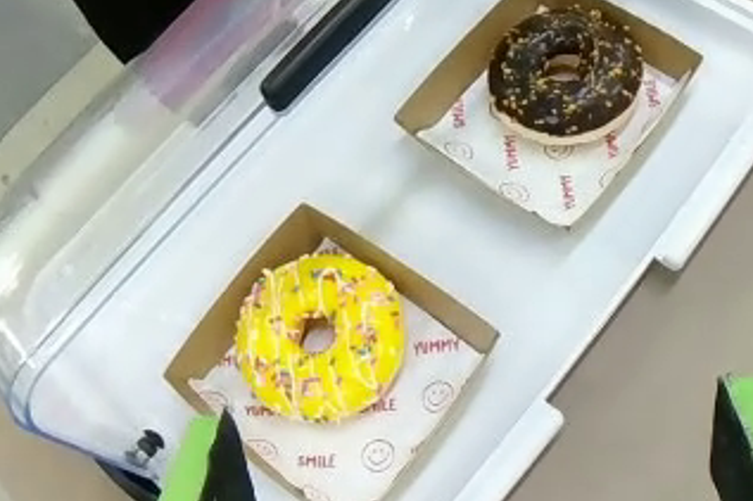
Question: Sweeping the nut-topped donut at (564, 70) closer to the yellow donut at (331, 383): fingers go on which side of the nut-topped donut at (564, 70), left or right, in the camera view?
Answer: right

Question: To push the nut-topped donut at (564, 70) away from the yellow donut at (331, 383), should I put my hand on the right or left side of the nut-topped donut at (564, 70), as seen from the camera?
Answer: left

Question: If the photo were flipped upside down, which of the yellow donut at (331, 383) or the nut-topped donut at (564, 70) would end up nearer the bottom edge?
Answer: the nut-topped donut

